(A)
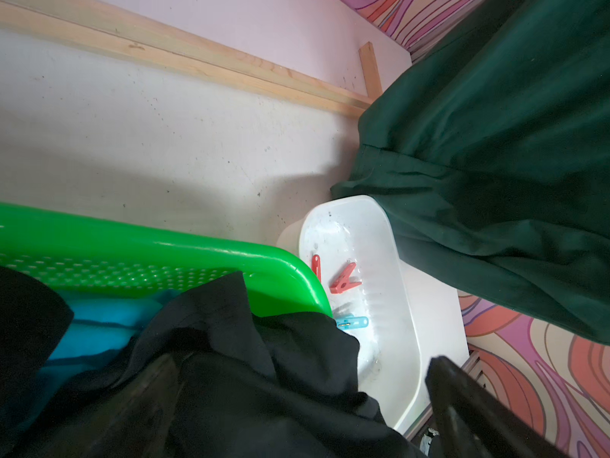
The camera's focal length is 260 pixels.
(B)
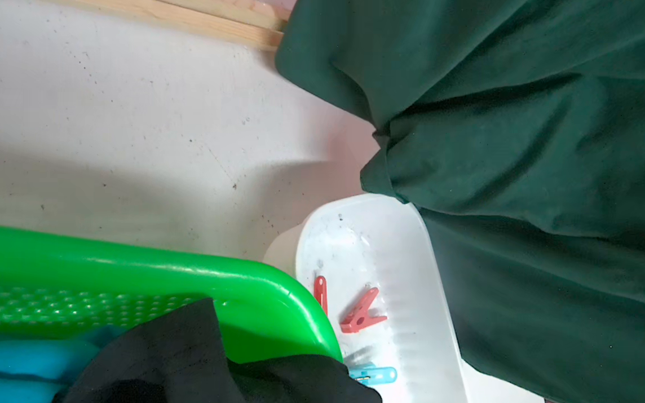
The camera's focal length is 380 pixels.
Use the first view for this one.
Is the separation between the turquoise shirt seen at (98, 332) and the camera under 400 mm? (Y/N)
Y
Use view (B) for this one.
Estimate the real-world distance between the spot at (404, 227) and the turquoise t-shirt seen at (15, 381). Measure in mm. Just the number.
302
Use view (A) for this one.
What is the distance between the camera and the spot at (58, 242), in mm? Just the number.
110
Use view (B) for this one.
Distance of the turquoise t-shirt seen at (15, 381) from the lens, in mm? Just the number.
150
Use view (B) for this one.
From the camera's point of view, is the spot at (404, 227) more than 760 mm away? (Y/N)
N
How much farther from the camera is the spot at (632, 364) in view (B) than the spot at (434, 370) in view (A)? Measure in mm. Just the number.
171
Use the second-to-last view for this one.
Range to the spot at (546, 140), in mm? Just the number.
232
